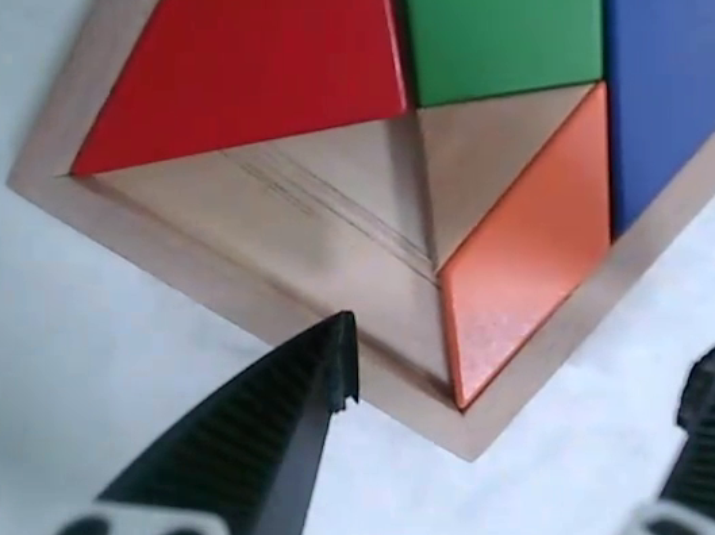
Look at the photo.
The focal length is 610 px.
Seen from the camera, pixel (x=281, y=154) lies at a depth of 5.0 inches.
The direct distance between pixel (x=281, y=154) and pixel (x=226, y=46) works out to 0.9 inches.
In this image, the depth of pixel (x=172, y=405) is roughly 6.1 inches.
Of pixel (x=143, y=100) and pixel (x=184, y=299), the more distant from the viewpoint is pixel (x=184, y=299).
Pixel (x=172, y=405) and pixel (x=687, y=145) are 5.1 inches apart.
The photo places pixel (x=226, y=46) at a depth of 4.6 inches.
